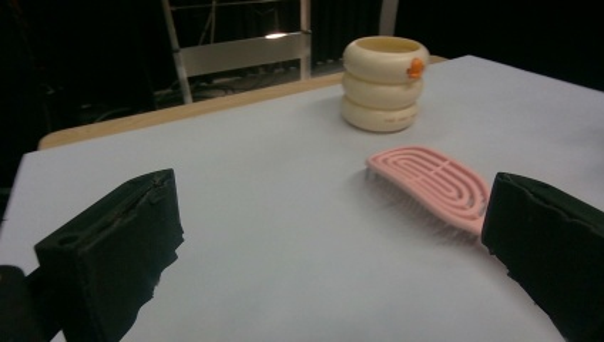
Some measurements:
The cup is approximately 9.6 centimetres in width.
The distance between the camera and the cup comes out to 34.4 centimetres.
